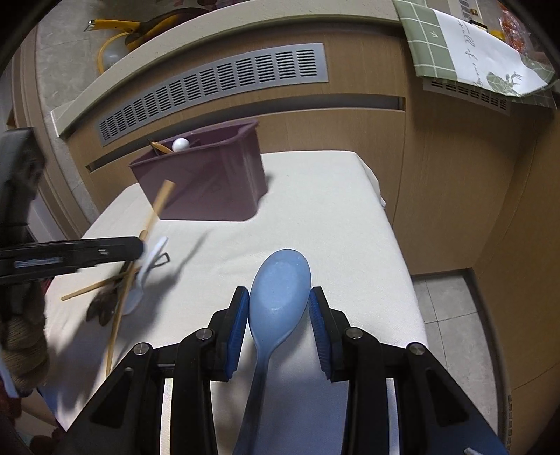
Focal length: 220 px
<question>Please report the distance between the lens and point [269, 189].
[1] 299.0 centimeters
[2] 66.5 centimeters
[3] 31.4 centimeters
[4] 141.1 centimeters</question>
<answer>[3]</answer>
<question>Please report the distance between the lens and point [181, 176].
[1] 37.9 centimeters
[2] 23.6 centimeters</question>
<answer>[2]</answer>
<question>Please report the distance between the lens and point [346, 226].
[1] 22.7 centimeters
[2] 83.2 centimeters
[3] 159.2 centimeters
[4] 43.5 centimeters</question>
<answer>[1]</answer>
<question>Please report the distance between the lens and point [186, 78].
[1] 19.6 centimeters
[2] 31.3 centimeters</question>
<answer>[2]</answer>
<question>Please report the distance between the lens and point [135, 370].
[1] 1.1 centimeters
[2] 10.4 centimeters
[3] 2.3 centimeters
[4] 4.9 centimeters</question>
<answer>[4]</answer>
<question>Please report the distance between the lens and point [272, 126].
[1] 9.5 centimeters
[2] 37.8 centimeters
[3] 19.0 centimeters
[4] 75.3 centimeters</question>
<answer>[2]</answer>
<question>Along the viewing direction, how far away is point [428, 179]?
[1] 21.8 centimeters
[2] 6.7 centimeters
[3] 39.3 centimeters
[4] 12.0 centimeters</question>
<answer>[3]</answer>
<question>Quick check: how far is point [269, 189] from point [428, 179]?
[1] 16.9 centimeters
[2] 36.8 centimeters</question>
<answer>[2]</answer>
